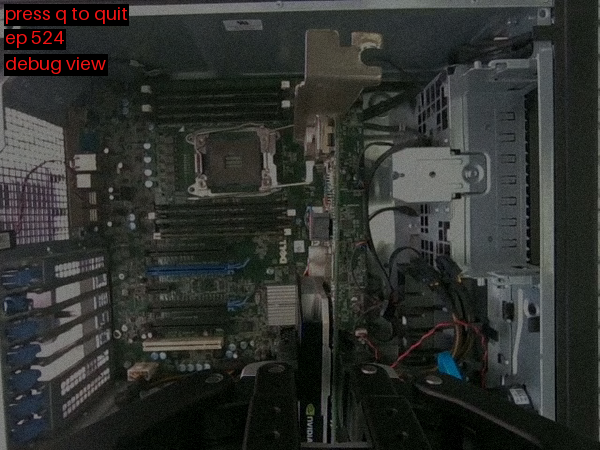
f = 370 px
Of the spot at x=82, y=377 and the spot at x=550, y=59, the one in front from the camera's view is the spot at x=550, y=59.
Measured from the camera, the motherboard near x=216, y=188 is 40.5 cm away.
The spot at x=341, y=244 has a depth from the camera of 41.0 cm.
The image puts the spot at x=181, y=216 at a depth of 40.5 cm.
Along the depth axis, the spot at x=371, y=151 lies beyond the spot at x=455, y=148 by 8.3 cm.
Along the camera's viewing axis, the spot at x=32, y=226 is 31.6 cm out.
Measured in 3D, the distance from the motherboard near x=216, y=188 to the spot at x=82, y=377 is 22.7 cm.
